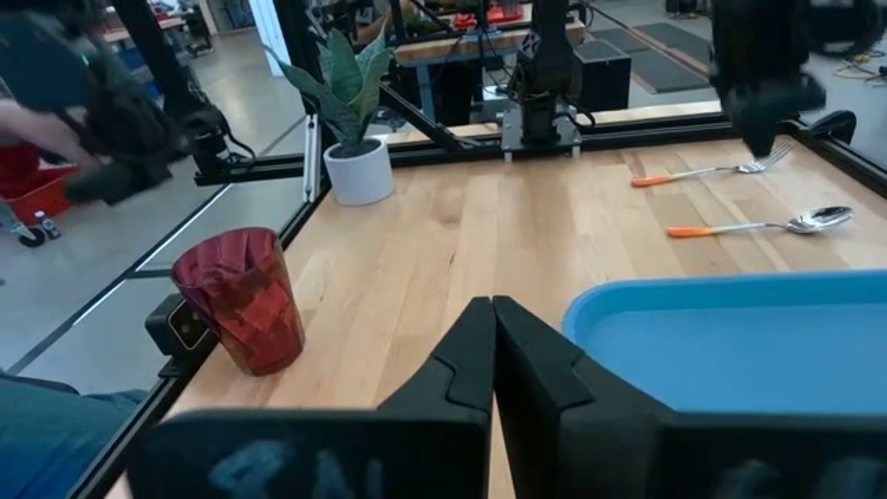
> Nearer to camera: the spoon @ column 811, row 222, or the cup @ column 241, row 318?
The cup
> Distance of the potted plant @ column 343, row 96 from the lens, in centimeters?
63.5 centimeters
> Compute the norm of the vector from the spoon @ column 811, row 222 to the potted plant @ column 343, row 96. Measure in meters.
0.589 meters
